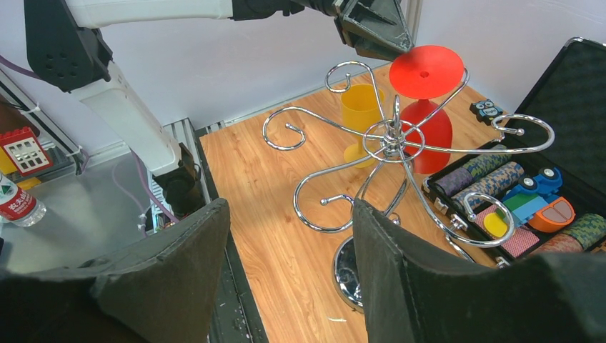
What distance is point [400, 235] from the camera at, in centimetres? about 9.7 cm
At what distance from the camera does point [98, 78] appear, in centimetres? about 38.8 cm
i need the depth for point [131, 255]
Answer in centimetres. about 8.1 cm
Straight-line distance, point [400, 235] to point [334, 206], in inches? about 21.0 in
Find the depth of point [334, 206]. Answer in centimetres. about 62.6 cm
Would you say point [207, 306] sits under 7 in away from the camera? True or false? true
